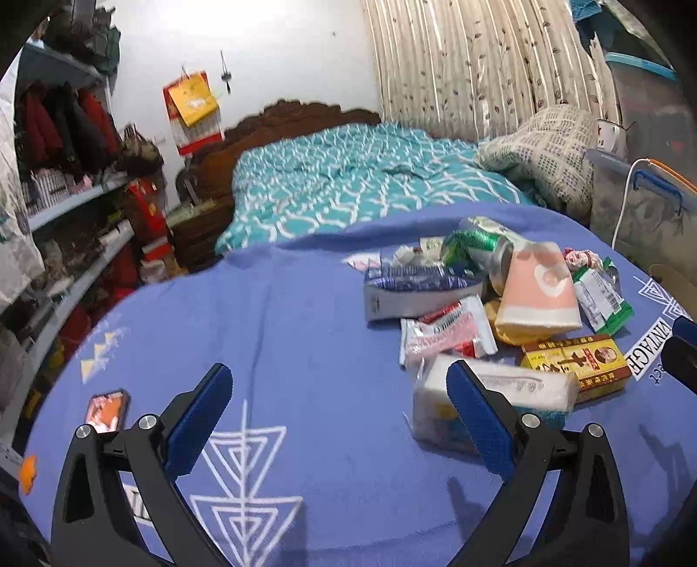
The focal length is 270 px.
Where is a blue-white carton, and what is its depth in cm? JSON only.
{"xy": [414, 292], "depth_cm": 25.4}
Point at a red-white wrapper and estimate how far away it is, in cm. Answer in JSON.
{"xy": [444, 336], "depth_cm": 22.9}
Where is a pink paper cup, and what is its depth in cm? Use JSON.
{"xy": [540, 292], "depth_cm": 19.5}
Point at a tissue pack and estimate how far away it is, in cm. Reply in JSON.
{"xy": [514, 388], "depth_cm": 12.1}
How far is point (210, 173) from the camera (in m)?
1.74
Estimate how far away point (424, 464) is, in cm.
15.4
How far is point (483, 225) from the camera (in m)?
0.33
